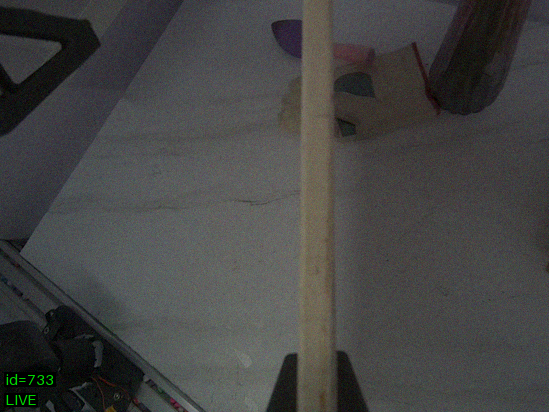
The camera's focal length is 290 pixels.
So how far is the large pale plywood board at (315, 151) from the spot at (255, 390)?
Roughly 419 millimetres.

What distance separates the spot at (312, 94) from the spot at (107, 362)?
Roughly 543 millimetres.

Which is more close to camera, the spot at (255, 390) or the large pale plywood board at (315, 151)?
The large pale plywood board at (315, 151).

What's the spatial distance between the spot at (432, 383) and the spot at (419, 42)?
Roughly 482 millimetres.

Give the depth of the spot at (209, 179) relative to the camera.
Roughly 527 millimetres.

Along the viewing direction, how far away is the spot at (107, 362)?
Roughly 483 millimetres.

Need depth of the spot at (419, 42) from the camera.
Roughly 465 millimetres.

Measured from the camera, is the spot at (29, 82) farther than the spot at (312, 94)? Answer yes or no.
Yes.

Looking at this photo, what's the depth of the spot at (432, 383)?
Roughly 338 millimetres.

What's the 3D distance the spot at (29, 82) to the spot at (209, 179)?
Roughly 336 millimetres.

